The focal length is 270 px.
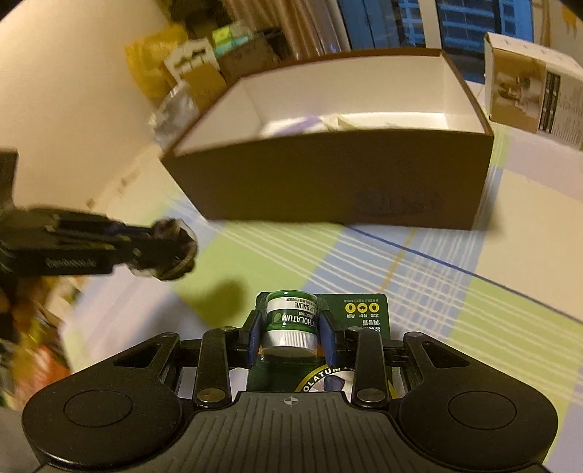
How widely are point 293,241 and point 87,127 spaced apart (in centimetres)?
152.3

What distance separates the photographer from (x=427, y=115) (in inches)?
13.88

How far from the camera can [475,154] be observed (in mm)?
162

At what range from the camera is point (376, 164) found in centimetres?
20.6

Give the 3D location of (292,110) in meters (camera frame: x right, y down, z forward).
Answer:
(0.003, -0.249, 0.433)

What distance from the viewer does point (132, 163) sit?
139.4 cm

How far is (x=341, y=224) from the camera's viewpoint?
0.959 ft

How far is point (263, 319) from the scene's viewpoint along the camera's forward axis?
12.7 cm

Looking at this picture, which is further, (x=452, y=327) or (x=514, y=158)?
(x=514, y=158)

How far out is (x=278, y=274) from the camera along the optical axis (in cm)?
28.2

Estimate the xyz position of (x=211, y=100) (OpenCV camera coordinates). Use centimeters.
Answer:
(-11.7, -22.4, 34.8)

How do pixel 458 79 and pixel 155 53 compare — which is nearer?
pixel 458 79

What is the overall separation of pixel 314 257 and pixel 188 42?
58.72 inches

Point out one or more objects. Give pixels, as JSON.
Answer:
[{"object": "white carton", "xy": [532, 90]}]

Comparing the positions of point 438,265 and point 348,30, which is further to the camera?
point 348,30

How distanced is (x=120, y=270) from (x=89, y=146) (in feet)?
4.28

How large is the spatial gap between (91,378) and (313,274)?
230mm

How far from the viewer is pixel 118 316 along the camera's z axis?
1.044 feet
